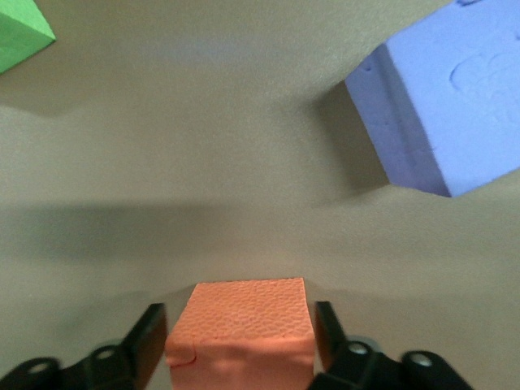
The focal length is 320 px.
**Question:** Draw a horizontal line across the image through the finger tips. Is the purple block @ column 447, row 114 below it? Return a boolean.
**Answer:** False

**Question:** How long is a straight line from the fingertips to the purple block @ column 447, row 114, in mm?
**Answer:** 128

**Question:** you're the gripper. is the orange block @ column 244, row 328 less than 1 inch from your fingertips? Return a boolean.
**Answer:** False

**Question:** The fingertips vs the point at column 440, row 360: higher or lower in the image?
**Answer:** Higher

